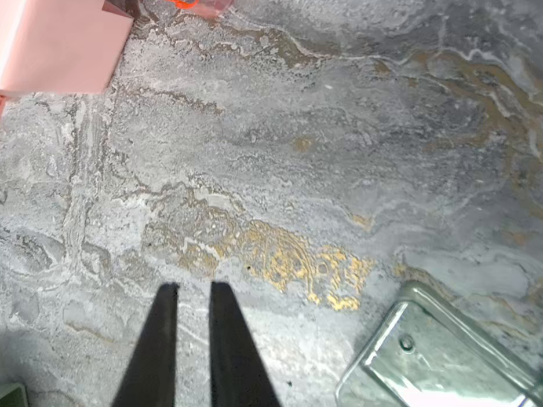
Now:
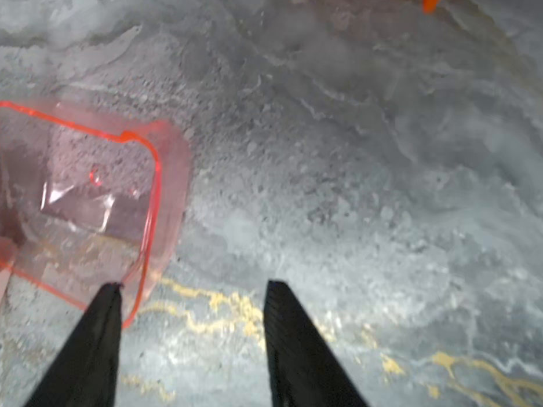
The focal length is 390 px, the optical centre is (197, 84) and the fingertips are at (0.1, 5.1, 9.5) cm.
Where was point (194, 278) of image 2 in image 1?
[245, 22]
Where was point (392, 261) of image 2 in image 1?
out of view
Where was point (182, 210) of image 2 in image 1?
out of view
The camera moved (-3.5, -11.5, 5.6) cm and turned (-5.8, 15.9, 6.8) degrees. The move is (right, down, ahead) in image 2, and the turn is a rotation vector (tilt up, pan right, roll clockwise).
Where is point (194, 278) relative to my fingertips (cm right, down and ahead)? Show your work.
Same point in image 1: (245, 22)
Lens distortion: small
Corrected for the turn = (245, 22) rotated by (5.8, -15.9, -6.8) degrees = (126, -19)
Disparity in y = -19 - 278 = -297 px
Pixels from centre = -19 - 84 = -103 px
Depth = (focal length * move down - pixels from centre * move ahead) / disparity = (390 * (-11.5) - (-103) * 5.6) / (-297) = (-4485 - (-576.8)) / (-297) = -3908.2 / (-297) = 13.2 cm
Right of the camera: about -0.1 cm
Down from the camera: about 6.1 cm
Offset = (right, down, depth) - fingertips = (-0.1, 6.1, 13.2) - (0.1, 5.1, 9.5) = (-0.2, 1.0, 3.7) cm
Between the fingers? no
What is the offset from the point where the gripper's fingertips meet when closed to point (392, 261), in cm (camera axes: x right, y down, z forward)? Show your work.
Same point in image 1: out of view, so can't triangulate
Depth: about 12.3 cm
Right of the camera: about 6.2 cm
Down from the camera: about 5.2 cm
Offset = (right, down, depth) - fingertips = (6.2, 5.2, 12.3) - (0.1, 5.1, 9.5) = (6.1, 0.1, 2.8) cm
Between the fingers? no
